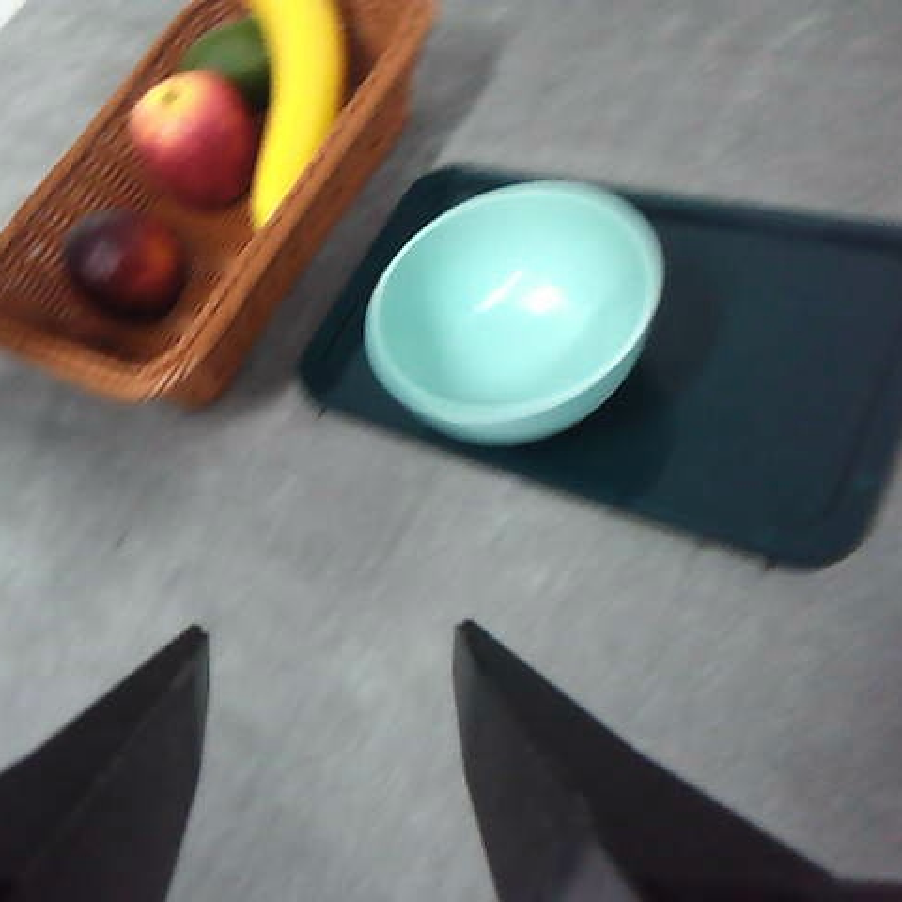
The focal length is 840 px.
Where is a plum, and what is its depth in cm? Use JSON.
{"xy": [126, 260], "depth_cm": 46.9}
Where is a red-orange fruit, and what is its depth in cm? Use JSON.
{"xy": [194, 132], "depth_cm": 48.6}
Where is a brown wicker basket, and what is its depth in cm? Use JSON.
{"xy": [183, 359], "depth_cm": 40.8}
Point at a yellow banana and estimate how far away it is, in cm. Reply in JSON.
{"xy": [297, 85], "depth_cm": 47.6}
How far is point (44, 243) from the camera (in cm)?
53.2
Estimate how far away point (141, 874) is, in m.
0.094
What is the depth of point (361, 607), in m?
0.376
